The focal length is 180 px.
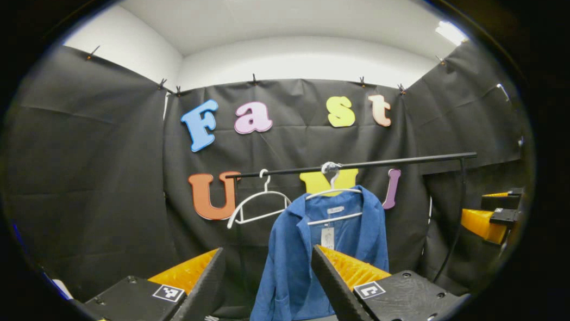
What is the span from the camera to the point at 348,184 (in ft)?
2.952

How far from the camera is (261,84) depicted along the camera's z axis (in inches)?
40.67

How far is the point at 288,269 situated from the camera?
413 millimetres

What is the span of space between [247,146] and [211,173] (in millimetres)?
264

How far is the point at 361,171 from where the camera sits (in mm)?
913

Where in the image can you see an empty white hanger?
[258,203]

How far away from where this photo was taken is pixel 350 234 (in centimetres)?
48.3

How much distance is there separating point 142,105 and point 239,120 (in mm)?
633

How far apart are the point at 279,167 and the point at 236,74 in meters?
1.151

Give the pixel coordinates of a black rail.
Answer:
[356,165]

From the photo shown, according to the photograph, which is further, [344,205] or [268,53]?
[268,53]

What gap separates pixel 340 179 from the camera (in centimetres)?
90.6

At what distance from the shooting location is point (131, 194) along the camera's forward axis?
60.3 cm

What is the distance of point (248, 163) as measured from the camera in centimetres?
93.3

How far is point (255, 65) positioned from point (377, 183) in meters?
1.538

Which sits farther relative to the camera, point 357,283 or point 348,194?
point 348,194

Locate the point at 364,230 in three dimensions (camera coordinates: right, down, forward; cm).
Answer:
(23.8, 22.4, 43.3)

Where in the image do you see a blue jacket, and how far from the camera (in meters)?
[301,258], 0.420 meters

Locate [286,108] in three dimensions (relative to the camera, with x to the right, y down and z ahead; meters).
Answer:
(0.015, -0.354, 1.004)

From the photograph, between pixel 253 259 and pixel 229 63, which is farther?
pixel 229 63
